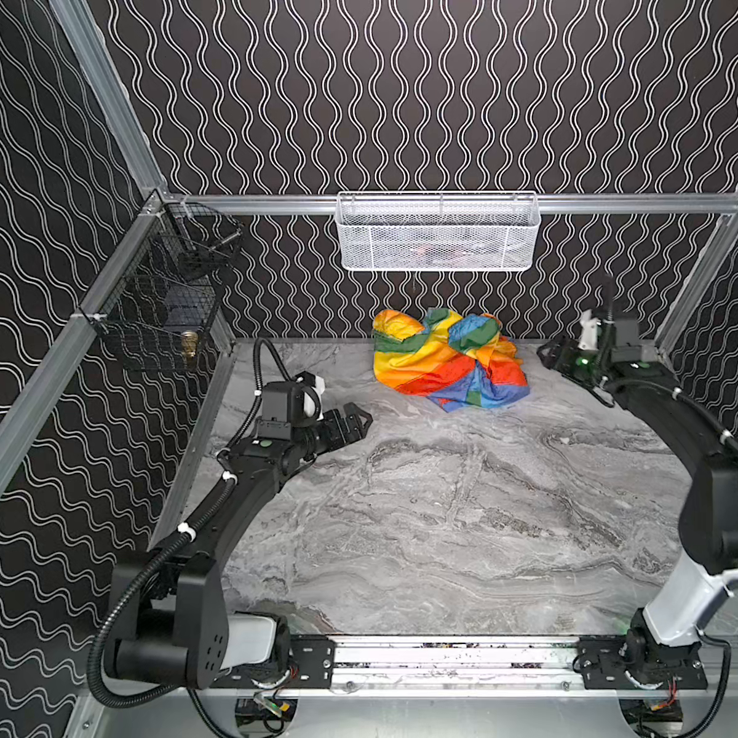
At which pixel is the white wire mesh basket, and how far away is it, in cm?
(433, 232), 61.6 cm
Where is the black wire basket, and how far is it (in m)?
(155, 314), 0.945 m
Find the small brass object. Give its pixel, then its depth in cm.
(188, 337), 82.7 cm
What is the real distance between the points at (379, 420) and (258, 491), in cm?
51.2
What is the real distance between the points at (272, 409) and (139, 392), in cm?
40.4
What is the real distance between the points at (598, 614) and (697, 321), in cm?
74.4
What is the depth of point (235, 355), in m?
1.210
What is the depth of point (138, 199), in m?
0.898
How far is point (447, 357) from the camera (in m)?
1.110
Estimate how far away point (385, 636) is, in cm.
78.5
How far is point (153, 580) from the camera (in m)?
0.454
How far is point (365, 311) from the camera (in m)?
1.200
